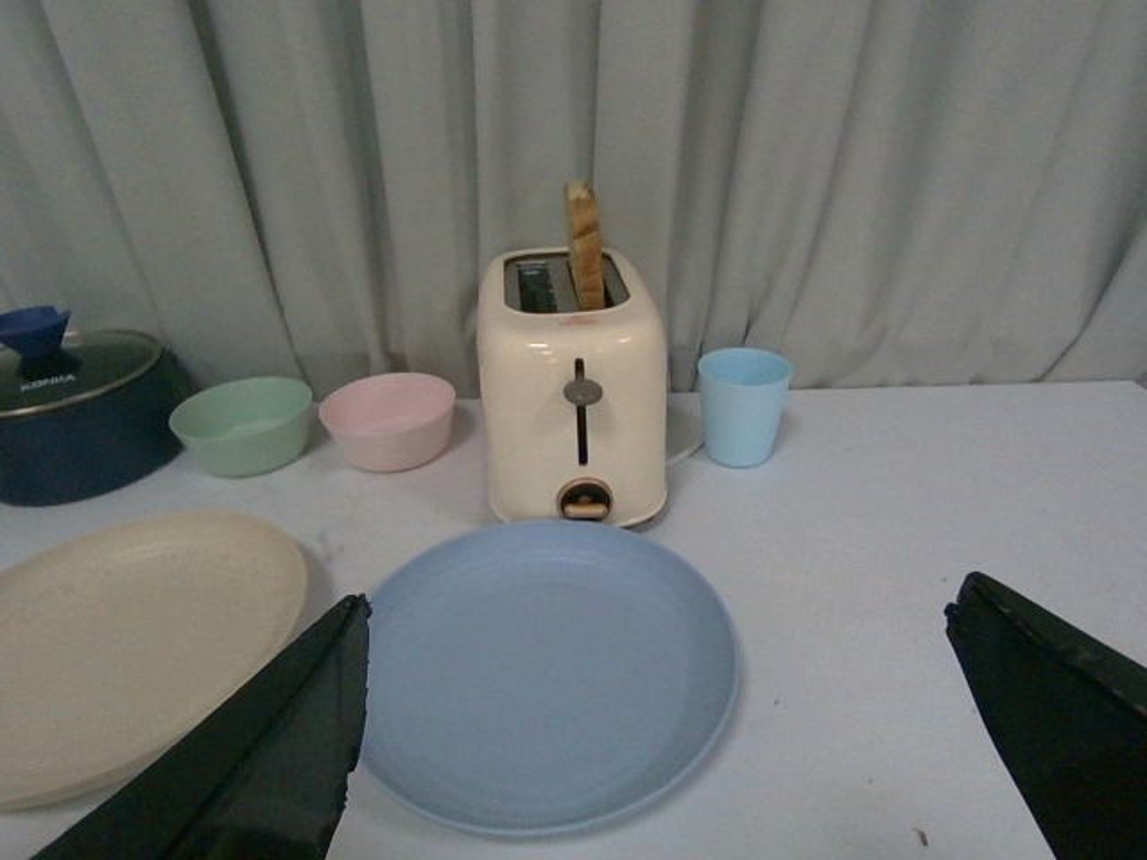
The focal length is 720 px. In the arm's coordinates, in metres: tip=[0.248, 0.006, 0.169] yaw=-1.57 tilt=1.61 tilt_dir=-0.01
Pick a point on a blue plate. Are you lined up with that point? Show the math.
Blue plate: pixel (551, 681)
Going straight down, the gripper lands: below the image
Gap right in the image ≈ -0.029 m
Gap up in the image ≈ 0.223 m
Image right, in the arm's axes = (cos(yaw), sin(yaw)) = (cos(-1.57), sin(-1.57)) = (0.001, -1.000)
Image up, in the arm's axes = (-sin(yaw), cos(yaw)) = (1.000, 0.001)
Move = gap right · image right + gap up · image up = -0.029 · (0.001, -1.000) + 0.223 · (1.000, 0.001) = (0.223, 0.029) m
Goal = tip + move = (0.248, 0.006) + (0.223, 0.029) = (0.471, 0.035) m
Length of the move = √(0.223² + 0.029²) = 0.225 m
Lined up (within 0.02 m)? 0.225 ≥ 0.02, so no
